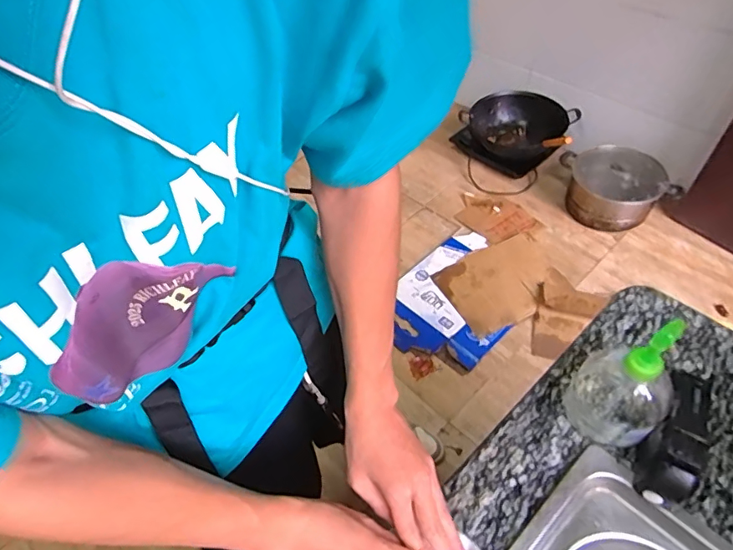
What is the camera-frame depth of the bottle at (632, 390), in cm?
49.1
